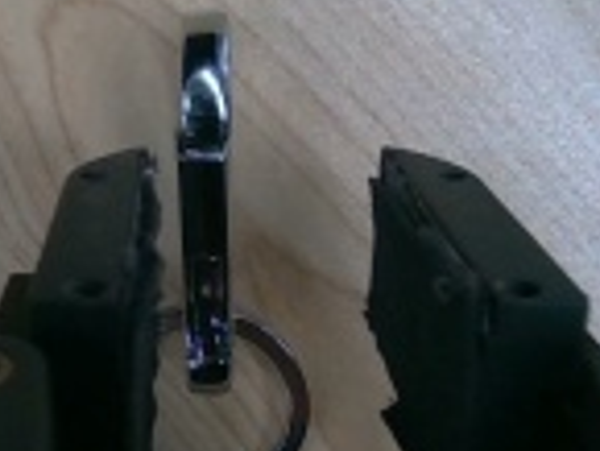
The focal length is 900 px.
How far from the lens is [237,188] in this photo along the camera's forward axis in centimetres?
12.5

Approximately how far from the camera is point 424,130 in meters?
0.127

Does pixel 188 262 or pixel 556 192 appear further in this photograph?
pixel 556 192

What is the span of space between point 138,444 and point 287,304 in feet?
0.163

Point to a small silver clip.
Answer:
(208, 175)

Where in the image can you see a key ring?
(271,428)

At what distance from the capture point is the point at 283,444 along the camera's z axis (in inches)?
5.14

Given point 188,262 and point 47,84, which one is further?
point 47,84

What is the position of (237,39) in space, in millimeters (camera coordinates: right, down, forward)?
(-9, -26, 122)

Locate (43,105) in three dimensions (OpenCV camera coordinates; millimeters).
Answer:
(-35, -17, 120)

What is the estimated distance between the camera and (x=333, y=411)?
13.1 cm

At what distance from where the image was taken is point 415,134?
12.7 centimetres

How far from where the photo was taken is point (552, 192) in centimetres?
13.1

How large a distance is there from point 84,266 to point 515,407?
0.037 meters

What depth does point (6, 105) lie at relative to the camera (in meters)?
0.120

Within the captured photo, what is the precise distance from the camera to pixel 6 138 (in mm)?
120

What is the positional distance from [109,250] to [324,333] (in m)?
0.056

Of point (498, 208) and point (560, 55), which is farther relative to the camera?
point (560, 55)

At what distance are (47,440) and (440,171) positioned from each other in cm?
4.9
